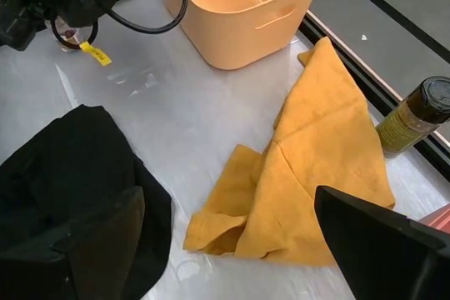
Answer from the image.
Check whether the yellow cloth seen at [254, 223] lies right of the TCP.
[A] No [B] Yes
[B] Yes
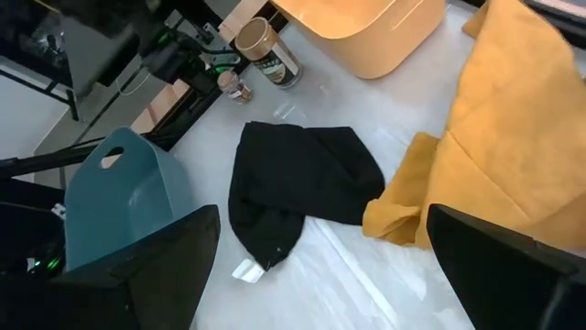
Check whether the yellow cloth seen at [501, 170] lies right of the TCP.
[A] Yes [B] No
[A] Yes
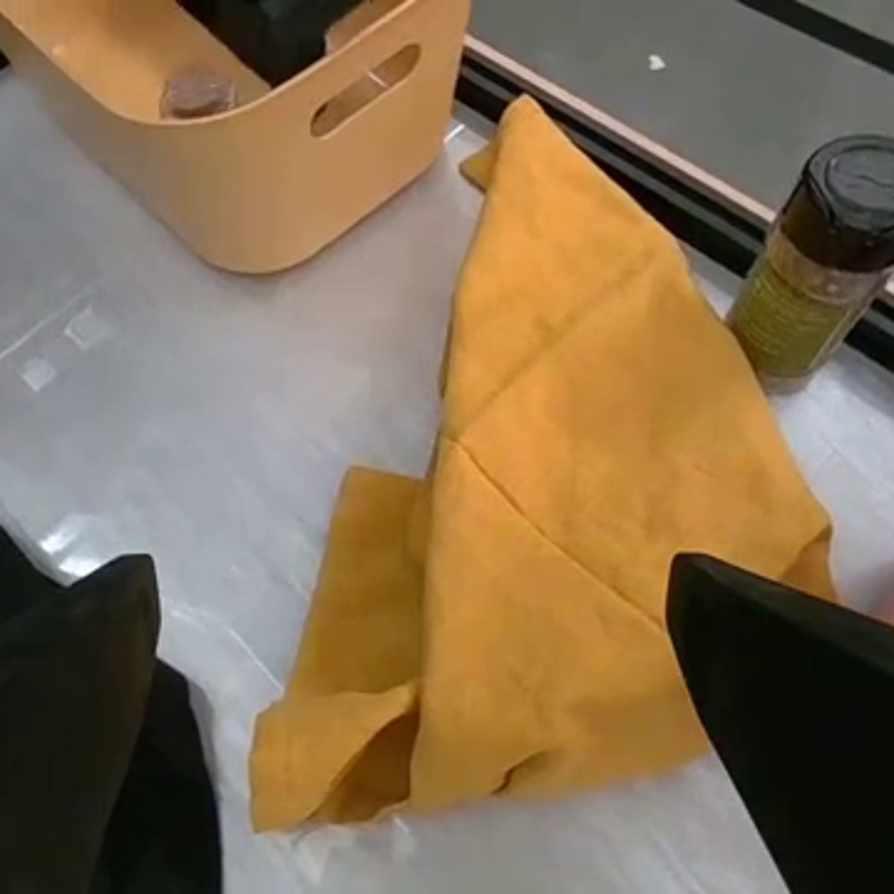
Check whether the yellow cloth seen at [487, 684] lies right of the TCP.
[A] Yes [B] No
[A] Yes
